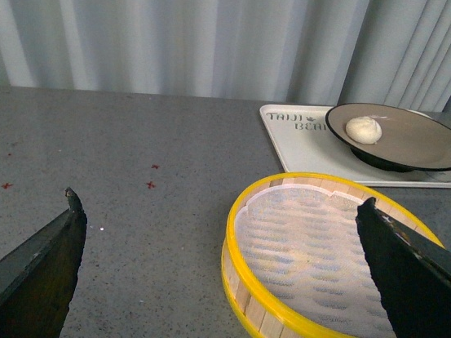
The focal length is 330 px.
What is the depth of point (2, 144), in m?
0.57
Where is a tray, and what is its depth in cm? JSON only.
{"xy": [307, 146], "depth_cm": 60.5}
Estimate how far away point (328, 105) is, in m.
0.75
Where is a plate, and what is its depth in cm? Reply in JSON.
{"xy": [413, 142], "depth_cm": 59.6}
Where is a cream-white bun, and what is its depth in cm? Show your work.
Pixel: (363, 129)
Endpoints: (346, 130), (381, 130)
Size in the image = 381 - 346 = 35 px
True size ≈ 6.0 cm
Distance from the camera = focal length · true size / size in the image = 330 · 6.0 / 35 = 56.6 cm
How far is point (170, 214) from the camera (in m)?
0.43
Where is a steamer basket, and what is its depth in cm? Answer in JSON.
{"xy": [263, 313], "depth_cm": 27.1}
